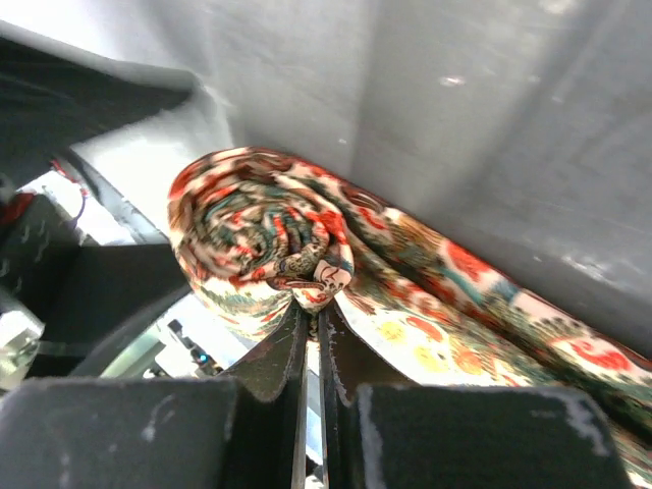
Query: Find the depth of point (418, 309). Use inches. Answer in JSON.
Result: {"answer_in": 4.9}
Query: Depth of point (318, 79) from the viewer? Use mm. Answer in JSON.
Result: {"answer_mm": 102}
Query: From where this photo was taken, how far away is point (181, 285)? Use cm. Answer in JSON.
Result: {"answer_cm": 17.4}
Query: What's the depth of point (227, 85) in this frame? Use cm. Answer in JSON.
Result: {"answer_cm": 13.3}
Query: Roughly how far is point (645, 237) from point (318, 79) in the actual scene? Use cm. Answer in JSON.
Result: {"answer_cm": 7.9}
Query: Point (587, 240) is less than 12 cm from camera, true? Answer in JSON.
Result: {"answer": true}
